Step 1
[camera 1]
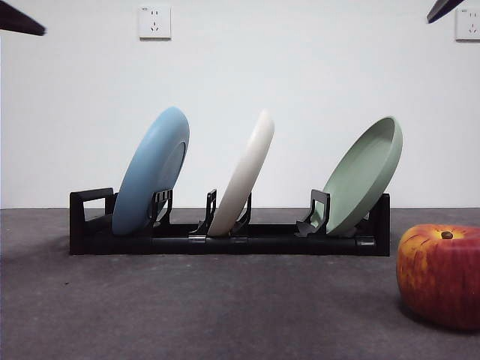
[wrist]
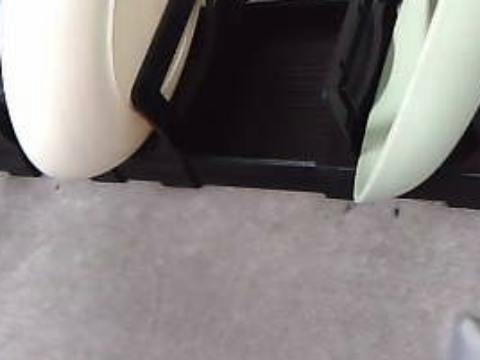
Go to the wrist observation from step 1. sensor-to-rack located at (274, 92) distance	17.4 inches
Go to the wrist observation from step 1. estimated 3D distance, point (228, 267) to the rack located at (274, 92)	4.0 inches
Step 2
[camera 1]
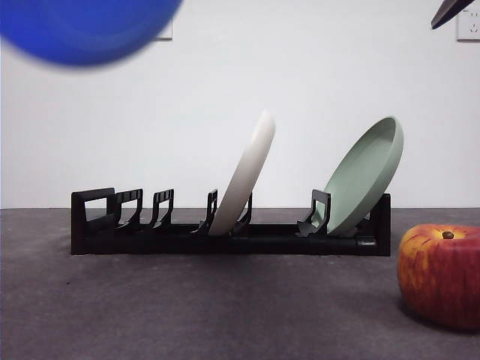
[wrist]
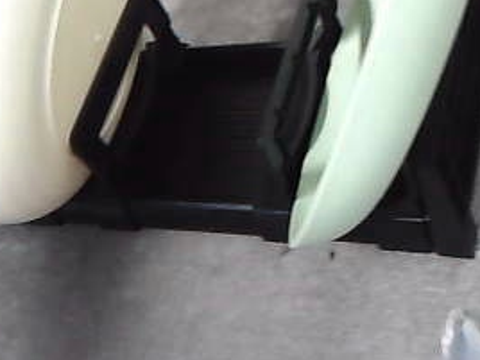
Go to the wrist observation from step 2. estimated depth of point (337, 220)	10.8 inches
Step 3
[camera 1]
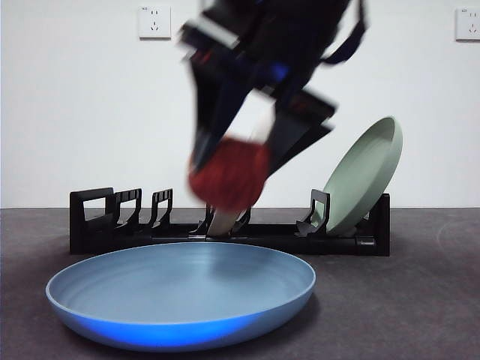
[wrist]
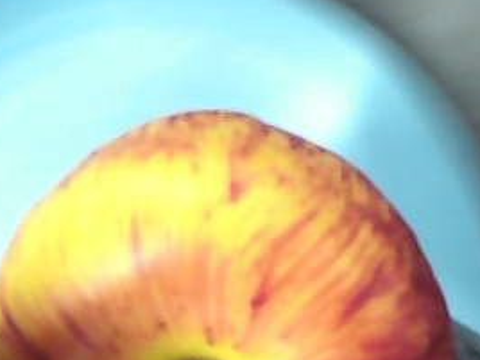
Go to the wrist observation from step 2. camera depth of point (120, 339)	15.9 inches
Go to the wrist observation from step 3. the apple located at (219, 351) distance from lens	3.7 inches
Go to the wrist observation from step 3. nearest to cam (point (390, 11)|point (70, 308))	point (70, 308)
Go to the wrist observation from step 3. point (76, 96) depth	9.4 inches
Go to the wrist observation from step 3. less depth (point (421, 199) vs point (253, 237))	point (253, 237)
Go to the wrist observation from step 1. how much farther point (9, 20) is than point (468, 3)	3.2 inches
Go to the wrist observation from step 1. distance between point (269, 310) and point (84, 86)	5.3 inches
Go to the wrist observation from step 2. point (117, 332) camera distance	16.0 inches
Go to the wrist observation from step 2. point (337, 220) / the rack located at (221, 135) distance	7.1 inches
